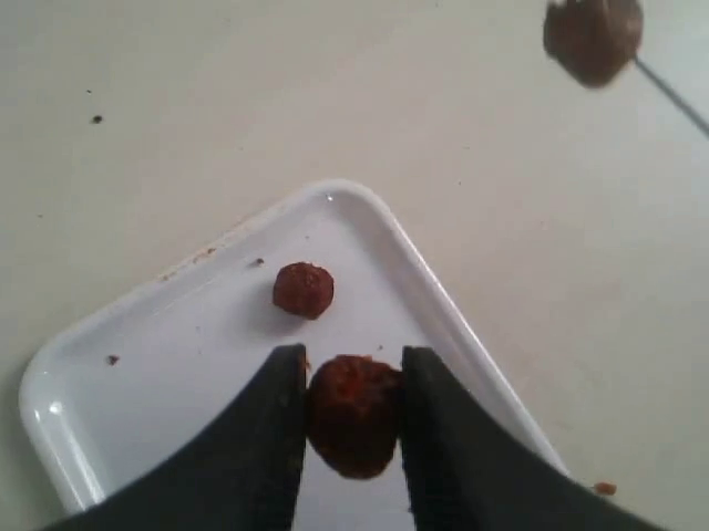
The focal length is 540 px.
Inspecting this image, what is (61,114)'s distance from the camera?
290 millimetres

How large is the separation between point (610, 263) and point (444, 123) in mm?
116

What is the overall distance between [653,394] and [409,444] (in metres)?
0.224

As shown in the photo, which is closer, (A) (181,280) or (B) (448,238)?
(A) (181,280)

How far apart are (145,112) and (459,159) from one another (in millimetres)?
171

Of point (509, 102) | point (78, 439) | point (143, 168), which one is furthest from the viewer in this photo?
point (509, 102)

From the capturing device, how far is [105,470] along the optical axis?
9.86 inches

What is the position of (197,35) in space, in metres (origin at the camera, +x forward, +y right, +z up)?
(0.305, -0.086, 0.114)

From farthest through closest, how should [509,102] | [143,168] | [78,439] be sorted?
[509,102] > [143,168] > [78,439]

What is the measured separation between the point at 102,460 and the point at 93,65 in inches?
7.96

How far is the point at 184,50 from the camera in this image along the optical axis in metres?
0.303

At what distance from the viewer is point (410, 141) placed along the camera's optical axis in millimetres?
298

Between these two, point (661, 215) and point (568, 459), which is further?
point (661, 215)

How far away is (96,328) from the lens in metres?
0.259

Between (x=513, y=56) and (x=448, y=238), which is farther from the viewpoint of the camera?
(x=513, y=56)

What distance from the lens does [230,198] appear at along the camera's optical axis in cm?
28.5

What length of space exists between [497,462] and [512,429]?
0.209 metres

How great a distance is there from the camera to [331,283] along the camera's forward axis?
263mm

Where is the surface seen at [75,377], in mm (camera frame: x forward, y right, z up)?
(258, -130, -64)

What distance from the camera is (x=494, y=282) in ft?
0.931

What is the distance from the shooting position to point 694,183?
30.3 centimetres

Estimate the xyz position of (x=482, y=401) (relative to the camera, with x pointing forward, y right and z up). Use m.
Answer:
(0.269, 0.064, -0.079)

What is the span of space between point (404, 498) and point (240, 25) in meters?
0.262
